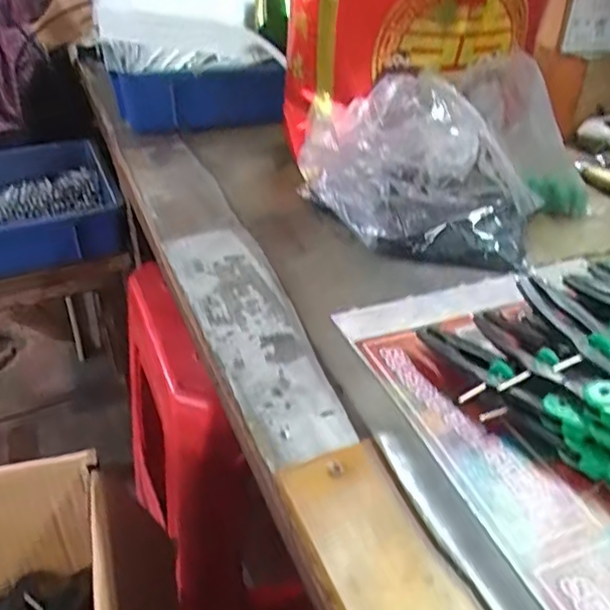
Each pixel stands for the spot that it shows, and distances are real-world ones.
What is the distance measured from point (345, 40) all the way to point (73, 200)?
59.1cm

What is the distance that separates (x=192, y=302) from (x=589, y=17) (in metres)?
0.569

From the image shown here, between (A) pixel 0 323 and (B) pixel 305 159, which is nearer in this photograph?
(B) pixel 305 159

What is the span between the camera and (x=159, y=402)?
727mm

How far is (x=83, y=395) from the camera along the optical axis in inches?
50.49

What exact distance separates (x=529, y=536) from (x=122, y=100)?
65.9 cm

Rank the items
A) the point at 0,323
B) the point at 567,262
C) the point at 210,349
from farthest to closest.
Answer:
the point at 0,323 > the point at 567,262 > the point at 210,349

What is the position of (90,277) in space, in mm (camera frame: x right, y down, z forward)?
(-306, -39, 886)

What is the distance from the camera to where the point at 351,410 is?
1.224 feet

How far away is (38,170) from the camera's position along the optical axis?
1034 mm

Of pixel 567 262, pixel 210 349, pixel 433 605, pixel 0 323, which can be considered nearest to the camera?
pixel 433 605

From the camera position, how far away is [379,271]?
19.99 inches

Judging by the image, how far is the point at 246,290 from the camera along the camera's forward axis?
0.486 m

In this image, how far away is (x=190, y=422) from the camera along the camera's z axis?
0.590m

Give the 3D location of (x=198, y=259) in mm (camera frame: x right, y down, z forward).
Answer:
(-89, -38, 523)

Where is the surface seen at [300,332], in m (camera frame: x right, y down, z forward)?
(-0.003, 0.020, 0.442)

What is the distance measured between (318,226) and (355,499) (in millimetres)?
305

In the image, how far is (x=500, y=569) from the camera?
0.942ft

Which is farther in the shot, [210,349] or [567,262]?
[567,262]

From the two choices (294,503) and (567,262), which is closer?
(294,503)

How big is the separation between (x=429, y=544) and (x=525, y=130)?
354 millimetres

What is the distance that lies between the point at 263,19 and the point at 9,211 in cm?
51.3

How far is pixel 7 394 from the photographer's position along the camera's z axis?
150.0 cm
